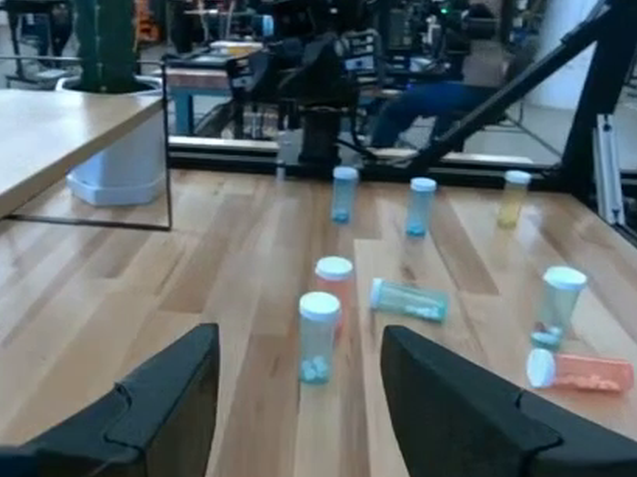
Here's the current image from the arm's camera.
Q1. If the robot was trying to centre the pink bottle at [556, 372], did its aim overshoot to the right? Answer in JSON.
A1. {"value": "no"}

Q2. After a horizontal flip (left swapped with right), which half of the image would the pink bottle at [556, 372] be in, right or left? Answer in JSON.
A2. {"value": "left"}

